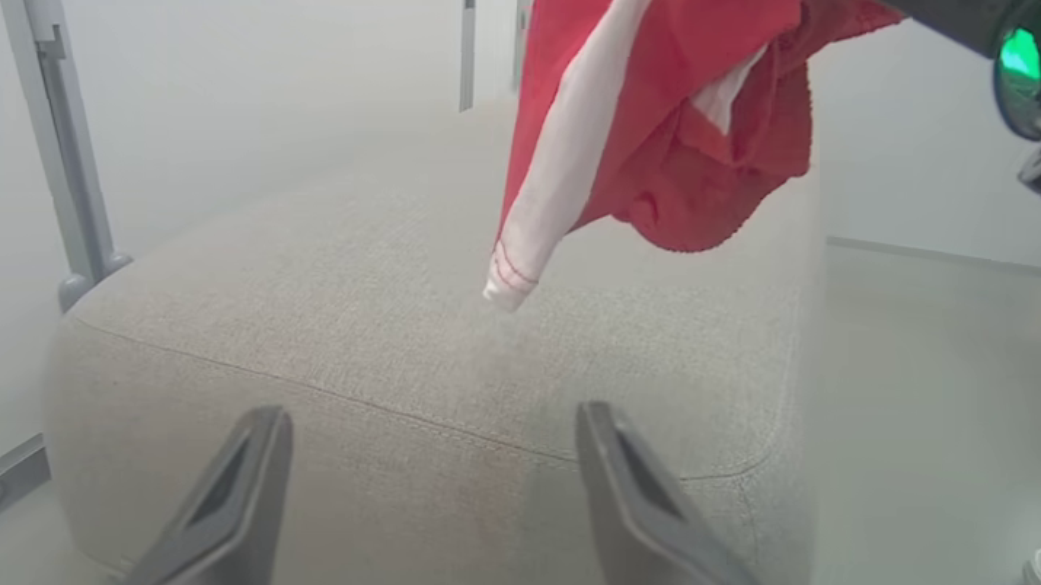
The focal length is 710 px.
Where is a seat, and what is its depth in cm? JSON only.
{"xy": [420, 403], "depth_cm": 39.9}
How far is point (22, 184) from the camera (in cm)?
72.2
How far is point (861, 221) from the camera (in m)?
1.216
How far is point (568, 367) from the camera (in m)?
0.402
